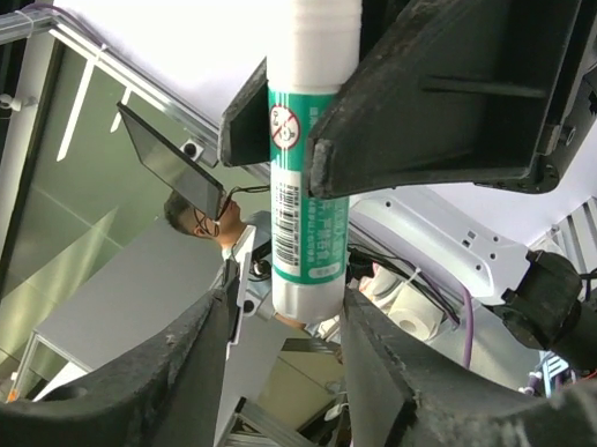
The glue stick at (315, 14): how far in front of the fingers, along the direction the hand points? A rough figure will do.
=> about 1cm
